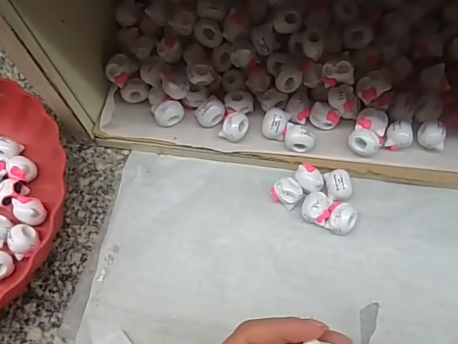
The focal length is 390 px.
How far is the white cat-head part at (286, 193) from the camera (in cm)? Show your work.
Endpoints: (274, 182), (297, 202)
True size ≈ 2.6 cm
Apparent size = √((297 - 274)² + (202 - 182)²) = 30 px
Distance = focal length · true size / apparent size = 390 · 2.6 / 30 = 33.8 cm
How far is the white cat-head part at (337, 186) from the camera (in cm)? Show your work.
Endpoints: (335, 169), (343, 200)
True size ≈ 2.7 cm
Apparent size = √((343 - 335)² + (200 - 169)²) = 32 px
Distance = focal length · true size / apparent size = 390 · 2.7 / 32 = 32.9 cm
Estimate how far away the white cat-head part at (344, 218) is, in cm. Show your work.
Endpoints: (342, 202), (342, 235)
True size ≈ 2.6 cm
Apparent size = 235 - 202 = 33 px
Distance = focal length · true size / apparent size = 390 · 2.6 / 33 = 30.7 cm
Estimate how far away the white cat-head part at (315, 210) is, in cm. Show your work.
Endpoints: (322, 192), (309, 222)
True size ≈ 2.7 cm
Apparent size = √((322 - 309)² + (222 - 192)²) = 33 px
Distance = focal length · true size / apparent size = 390 · 2.7 / 33 = 31.9 cm
